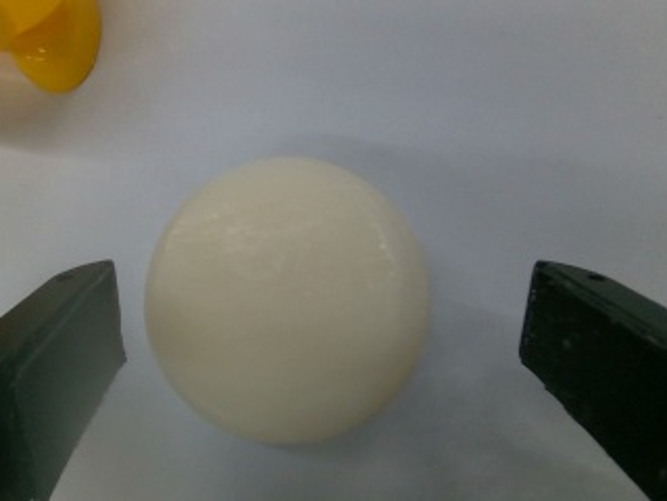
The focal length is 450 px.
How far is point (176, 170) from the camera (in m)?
0.15
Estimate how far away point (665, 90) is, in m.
0.12
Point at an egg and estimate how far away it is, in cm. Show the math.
Pixel: (286, 291)
Edge pixels: (286, 159), (286, 443)
Size in the image = 443 - 159 = 284 px
Actual size ≈ 6.3 cm
Depth = focal length * actual size / size in the image = 450 * 6.3 / 284 = 10.0 cm
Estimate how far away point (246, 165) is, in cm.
10.9
